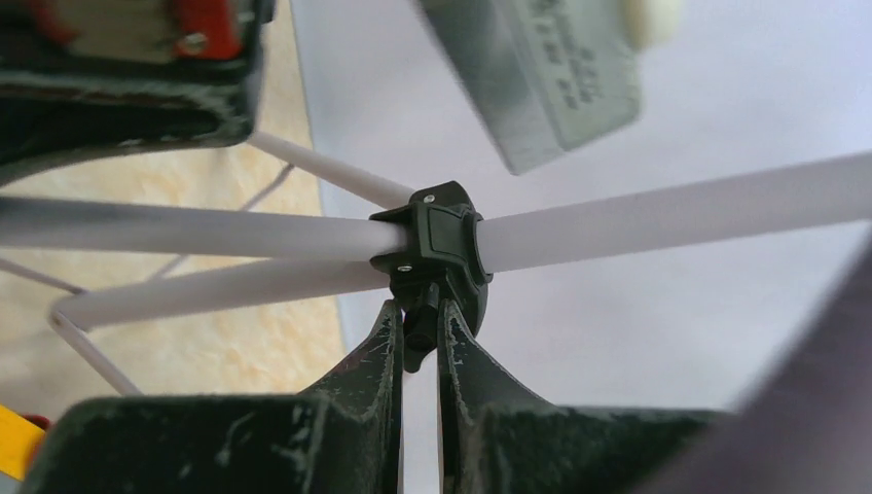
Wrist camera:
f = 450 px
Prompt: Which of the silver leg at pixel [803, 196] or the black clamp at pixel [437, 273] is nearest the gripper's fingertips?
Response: The black clamp.

